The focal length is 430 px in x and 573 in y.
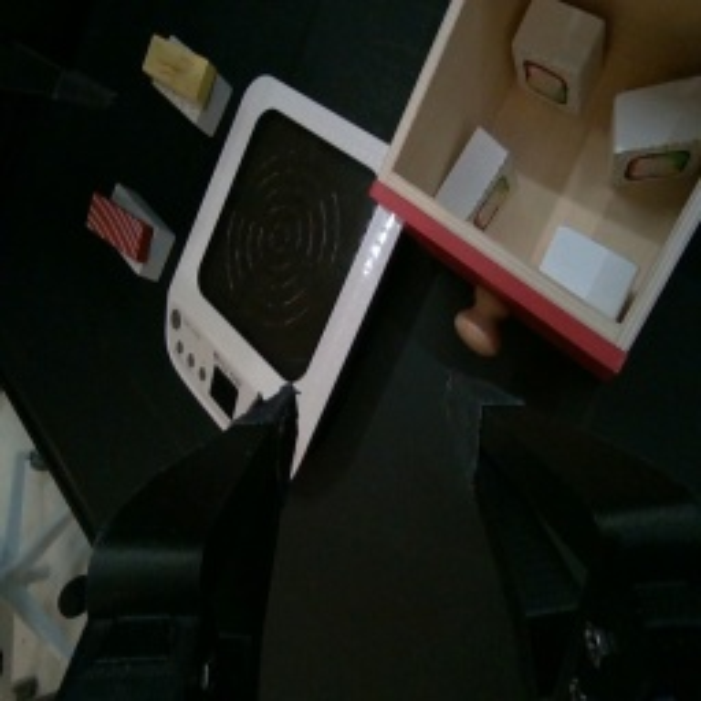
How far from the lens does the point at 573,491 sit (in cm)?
7.8

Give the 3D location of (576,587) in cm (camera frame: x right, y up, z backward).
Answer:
(5.4, -4.4, -10.4)

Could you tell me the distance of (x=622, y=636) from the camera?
0.219ft

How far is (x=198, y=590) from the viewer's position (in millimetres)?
70

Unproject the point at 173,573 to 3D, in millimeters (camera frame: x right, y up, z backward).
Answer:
(-29, -28, -70)

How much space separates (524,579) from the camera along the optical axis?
0.105 meters

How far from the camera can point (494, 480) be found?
0.120 metres

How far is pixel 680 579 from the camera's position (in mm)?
71

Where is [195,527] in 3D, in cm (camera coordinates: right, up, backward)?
(-2.7, -2.3, -7.5)

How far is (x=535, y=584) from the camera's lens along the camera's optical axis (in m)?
0.104

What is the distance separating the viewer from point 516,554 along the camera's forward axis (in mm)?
109

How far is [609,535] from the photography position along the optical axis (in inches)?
2.79
